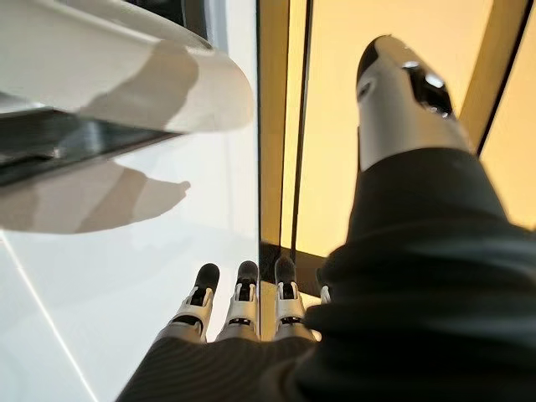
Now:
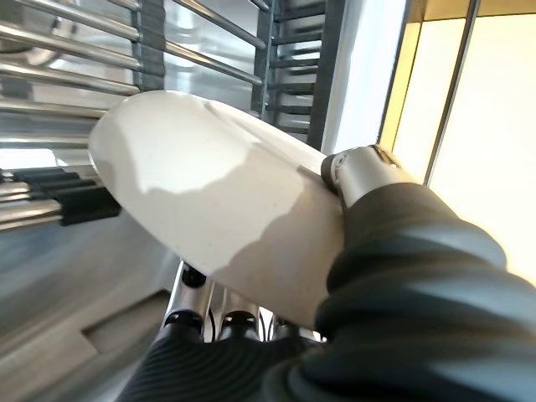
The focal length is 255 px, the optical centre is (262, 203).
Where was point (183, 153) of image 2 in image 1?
out of view
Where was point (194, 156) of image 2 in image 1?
out of view
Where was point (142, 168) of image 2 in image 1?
out of view
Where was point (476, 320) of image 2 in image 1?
on the gripper
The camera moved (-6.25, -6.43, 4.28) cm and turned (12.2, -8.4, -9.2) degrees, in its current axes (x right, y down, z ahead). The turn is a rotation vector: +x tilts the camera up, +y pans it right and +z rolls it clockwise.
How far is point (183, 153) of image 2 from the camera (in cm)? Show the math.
Match in image 1: out of view, so can't triangulate
Depth ≈ 9.1 cm
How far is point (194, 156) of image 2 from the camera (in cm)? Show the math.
Match in image 1: out of view, so can't triangulate
Depth ≈ 9.1 cm
